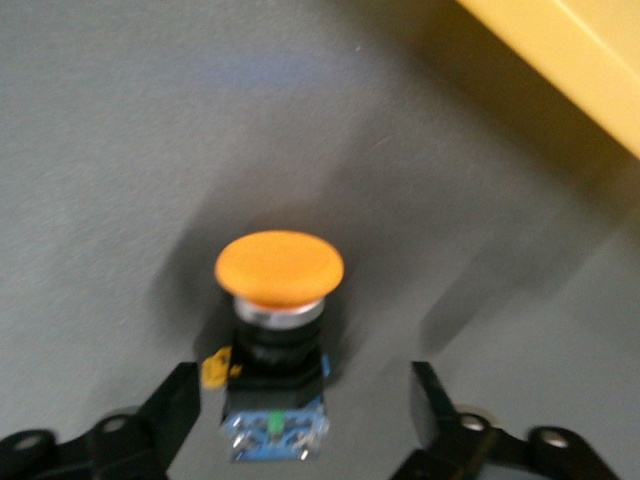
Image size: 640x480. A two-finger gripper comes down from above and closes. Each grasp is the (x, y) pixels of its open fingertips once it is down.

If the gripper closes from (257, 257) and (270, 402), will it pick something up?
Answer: No

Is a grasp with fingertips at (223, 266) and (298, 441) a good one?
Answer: No

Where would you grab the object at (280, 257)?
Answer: [[174, 335], [349, 337]]

